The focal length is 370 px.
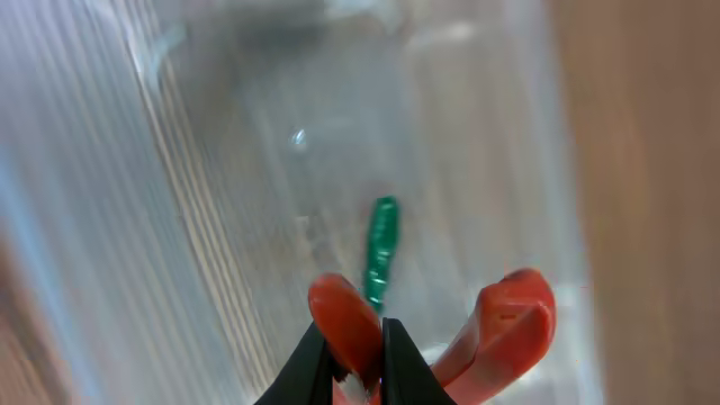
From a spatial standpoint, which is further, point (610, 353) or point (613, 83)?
point (610, 353)

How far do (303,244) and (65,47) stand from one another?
0.174 m

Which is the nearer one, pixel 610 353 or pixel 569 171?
pixel 569 171

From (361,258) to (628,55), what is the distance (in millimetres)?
219

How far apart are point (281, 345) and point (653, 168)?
0.279 meters

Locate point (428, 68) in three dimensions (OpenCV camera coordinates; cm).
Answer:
(4.4, -8.2, 22.4)

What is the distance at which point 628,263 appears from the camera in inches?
10.10

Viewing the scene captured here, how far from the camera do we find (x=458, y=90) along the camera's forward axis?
0.748 ft

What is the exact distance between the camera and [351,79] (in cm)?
22.0

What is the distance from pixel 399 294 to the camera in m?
0.242

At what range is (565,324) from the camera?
0.258 metres

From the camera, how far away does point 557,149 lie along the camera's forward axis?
24.0 cm

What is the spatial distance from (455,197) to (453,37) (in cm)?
9.9

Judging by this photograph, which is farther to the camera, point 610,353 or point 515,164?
point 610,353

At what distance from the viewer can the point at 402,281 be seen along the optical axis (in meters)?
0.241

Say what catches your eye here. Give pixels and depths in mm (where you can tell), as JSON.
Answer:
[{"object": "green screwdriver", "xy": [383, 248], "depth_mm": 236}, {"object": "pliers", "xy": [507, 326]}]

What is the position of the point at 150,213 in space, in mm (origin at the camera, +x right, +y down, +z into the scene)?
(-124, 7, 219)

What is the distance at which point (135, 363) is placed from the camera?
230 millimetres
